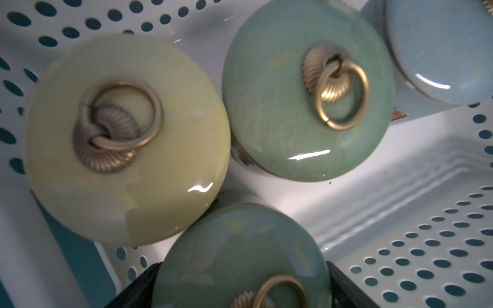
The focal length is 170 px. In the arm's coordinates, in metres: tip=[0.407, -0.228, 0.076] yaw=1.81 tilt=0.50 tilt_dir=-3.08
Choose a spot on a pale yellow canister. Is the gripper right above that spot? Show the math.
Pale yellow canister: at (125, 138)
Spot straight below the gripper: (243, 264)
Error right in the picture: about -0.044 m
Error up in the picture: about 0.058 m
Picture right, in the arm's axes = (cos(yaw), sin(yaw)) = (cos(1.81), sin(1.81)) = (-0.237, 0.972)
Picture up, in the arm's axes = (-sin(yaw), cos(yaw)) = (-0.972, -0.237)
Move = error right * picture right + error up * picture up = -0.044 * (-0.237, 0.972) + 0.058 * (-0.972, -0.237) = (-0.046, -0.057) m
New position = tip + move = (0.407, -0.228) + (-0.046, -0.057) = (0.361, -0.285) m
Distance to move = sqrt((-0.046)^2 + (-0.057)^2) = 0.073 m
Lined up (within 0.02 m)? 0.073 >= 0.02, so no
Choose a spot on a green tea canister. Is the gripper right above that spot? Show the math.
Green tea canister: at (240, 256)
Spot straight below the gripper: (243, 264)
Error right in the picture: about -0.004 m
Error up in the picture: about 0.017 m
Picture right, in the arm's axes = (cos(yaw), sin(yaw)) = (cos(1.81), sin(1.81)) = (-0.237, 0.972)
Picture up, in the arm's axes = (-sin(yaw), cos(yaw)) = (-0.972, -0.237)
Move = error right * picture right + error up * picture up = -0.004 * (-0.237, 0.972) + 0.017 * (-0.972, -0.237) = (-0.016, -0.008) m
New position = tip + move = (0.407, -0.228) + (-0.016, -0.008) = (0.391, -0.236) m
Distance to move = sqrt((-0.016)^2 + (-0.008)^2) = 0.018 m
Lined up (within 0.02 m)? 0.018 < 0.02, so yes
